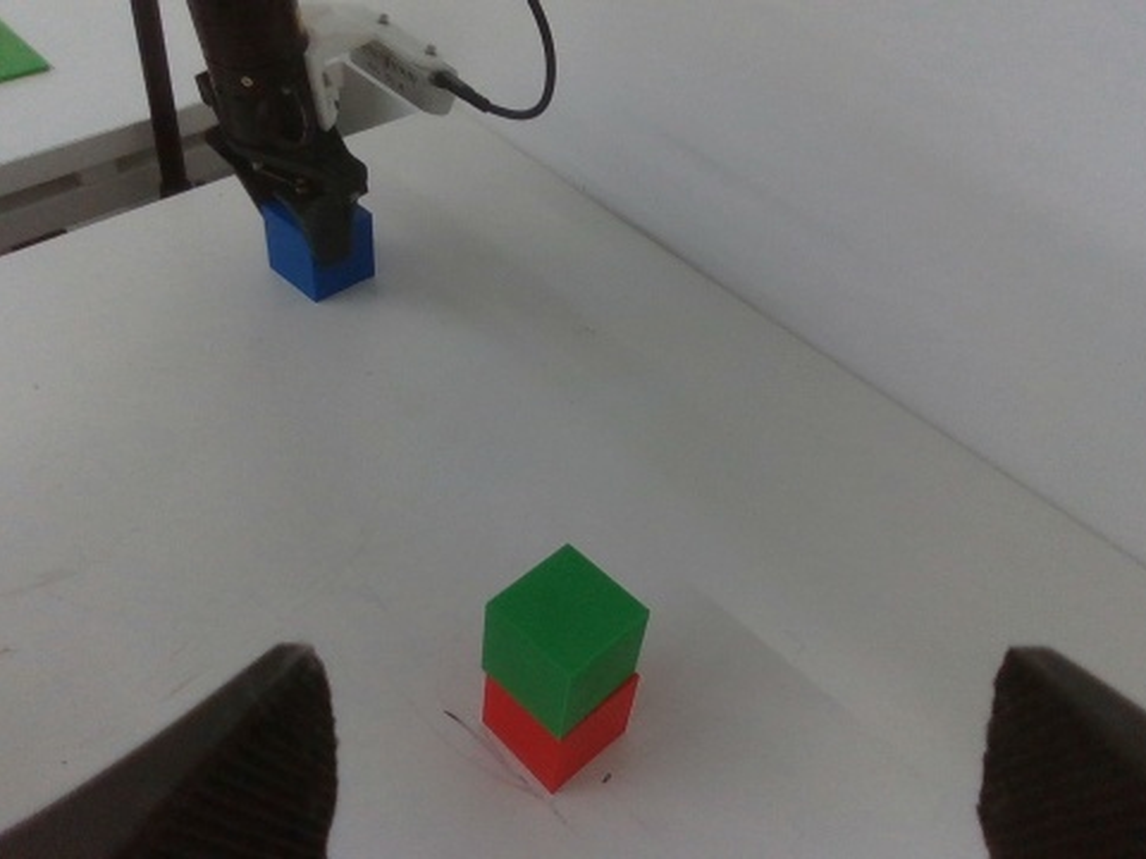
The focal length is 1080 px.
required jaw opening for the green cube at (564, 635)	2.5 inches.
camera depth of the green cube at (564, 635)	17.2 inches.
